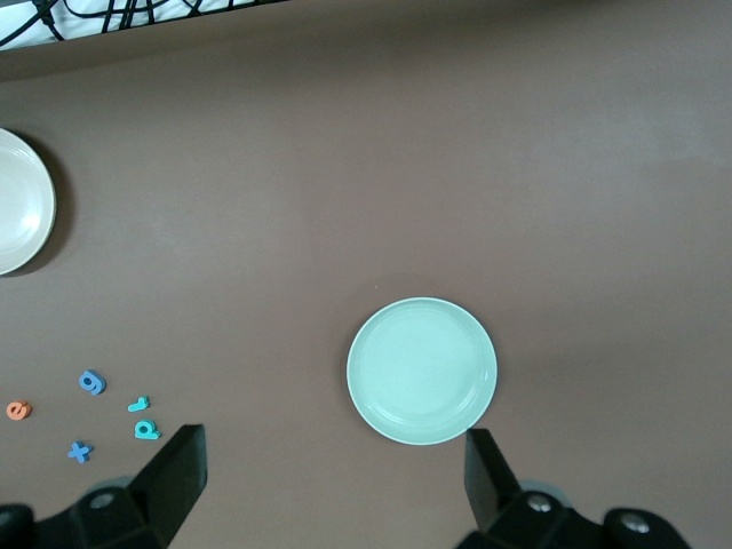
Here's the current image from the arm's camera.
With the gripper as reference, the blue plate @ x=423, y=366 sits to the right.
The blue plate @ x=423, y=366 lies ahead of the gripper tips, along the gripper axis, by 42.5 cm.
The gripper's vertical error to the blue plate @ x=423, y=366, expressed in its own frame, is 11.3 cm down.
